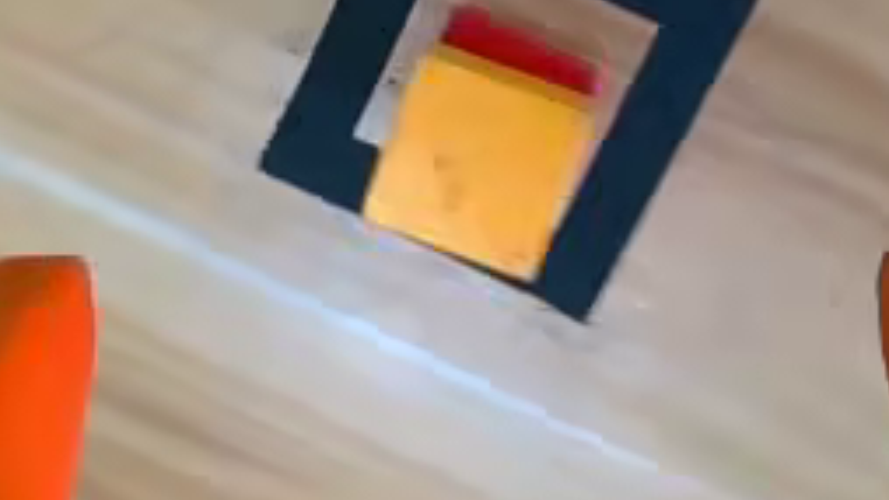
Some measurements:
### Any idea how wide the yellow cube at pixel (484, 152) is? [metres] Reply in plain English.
The yellow cube at pixel (484, 152): about 0.041 metres.

